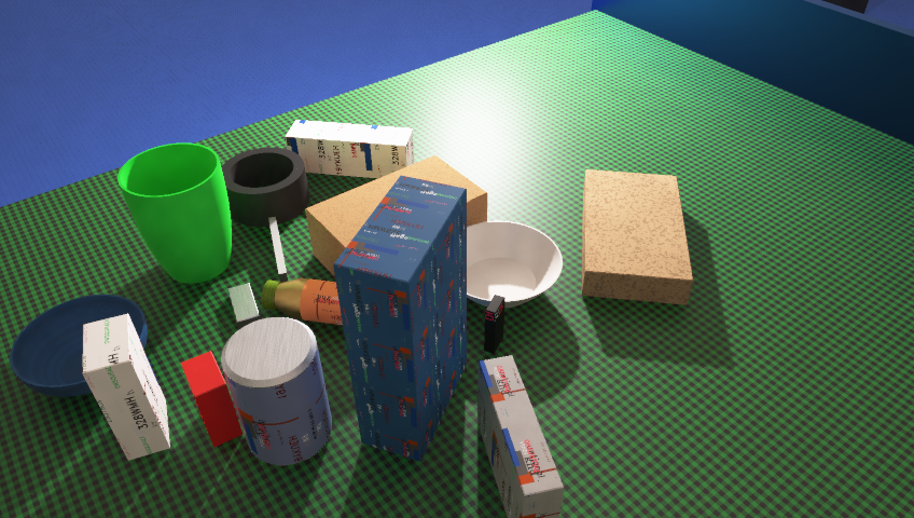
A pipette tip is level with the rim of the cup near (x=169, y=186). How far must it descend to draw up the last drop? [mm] approx. 123 millimetres
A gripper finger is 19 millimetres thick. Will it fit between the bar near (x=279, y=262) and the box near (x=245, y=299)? yes
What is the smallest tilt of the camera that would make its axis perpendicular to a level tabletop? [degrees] approx. 49°
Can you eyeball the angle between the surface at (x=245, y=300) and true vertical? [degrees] approx. 90°
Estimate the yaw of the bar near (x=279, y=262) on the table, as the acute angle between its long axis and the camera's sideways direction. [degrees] approx. 73°
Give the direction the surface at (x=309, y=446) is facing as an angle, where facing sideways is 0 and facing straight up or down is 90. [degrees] approx. 0°
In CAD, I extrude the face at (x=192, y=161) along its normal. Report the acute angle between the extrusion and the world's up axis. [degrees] approx. 89°
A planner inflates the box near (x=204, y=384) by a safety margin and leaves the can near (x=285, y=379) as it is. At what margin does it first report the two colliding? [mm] approx. 4 millimetres
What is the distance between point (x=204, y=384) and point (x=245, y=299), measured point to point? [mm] approx. 172 millimetres
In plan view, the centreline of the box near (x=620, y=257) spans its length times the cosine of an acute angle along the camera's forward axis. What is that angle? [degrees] approx. 8°
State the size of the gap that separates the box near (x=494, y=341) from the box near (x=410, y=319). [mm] approx. 25 millimetres
